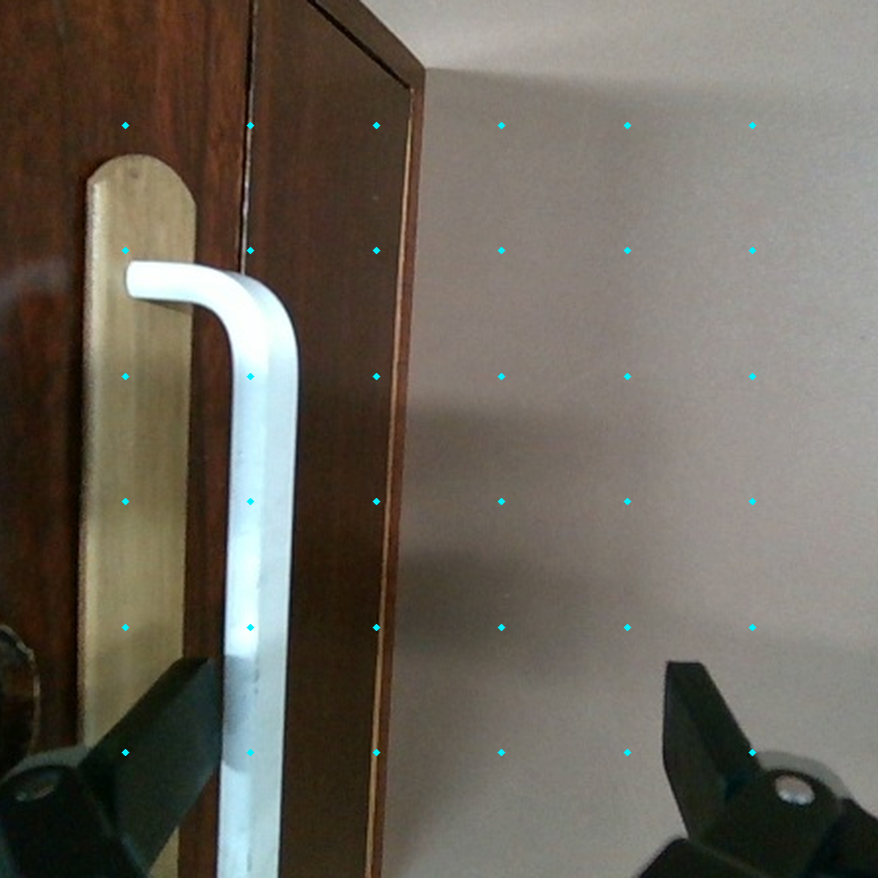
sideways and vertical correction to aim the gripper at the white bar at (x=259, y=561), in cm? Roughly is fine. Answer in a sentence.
Centering the claw on the white bar at (x=259, y=561) means moving it 3 centimetres to the left and 4 centimetres up.
